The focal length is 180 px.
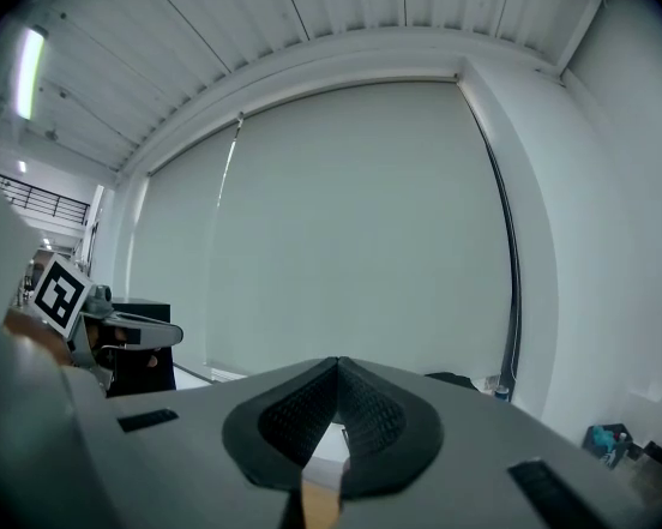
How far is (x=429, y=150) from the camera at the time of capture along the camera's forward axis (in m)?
0.793

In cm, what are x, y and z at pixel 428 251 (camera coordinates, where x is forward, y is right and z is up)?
(74.2, 43.2, 6.2)

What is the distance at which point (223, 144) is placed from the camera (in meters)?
1.188

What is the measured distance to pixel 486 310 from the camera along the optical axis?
2.130 ft

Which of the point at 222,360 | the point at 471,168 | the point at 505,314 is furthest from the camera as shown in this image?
the point at 222,360

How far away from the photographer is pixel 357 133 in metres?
0.893

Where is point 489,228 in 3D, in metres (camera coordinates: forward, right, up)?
(0.684, 0.753, 0.181)

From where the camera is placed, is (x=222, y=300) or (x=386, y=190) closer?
(x=386, y=190)

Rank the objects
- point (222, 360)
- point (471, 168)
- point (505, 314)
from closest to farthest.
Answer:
point (505, 314) → point (471, 168) → point (222, 360)

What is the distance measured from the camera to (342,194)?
863 mm

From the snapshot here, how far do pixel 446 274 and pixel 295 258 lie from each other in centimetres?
70.3

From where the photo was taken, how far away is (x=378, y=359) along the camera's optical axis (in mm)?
730

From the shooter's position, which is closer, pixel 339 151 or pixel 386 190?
pixel 386 190

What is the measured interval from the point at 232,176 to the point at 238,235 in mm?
428

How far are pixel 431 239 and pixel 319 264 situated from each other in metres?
0.523

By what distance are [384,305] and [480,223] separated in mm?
607

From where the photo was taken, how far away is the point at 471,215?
71.2cm

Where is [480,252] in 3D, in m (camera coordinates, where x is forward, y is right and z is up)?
(0.685, 0.683, 0.062)

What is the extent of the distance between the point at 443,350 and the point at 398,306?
0.294 meters

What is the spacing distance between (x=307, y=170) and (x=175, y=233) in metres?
1.157

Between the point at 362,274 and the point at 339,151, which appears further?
the point at 339,151

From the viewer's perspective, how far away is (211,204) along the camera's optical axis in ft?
3.625

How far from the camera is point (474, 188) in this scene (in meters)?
0.720
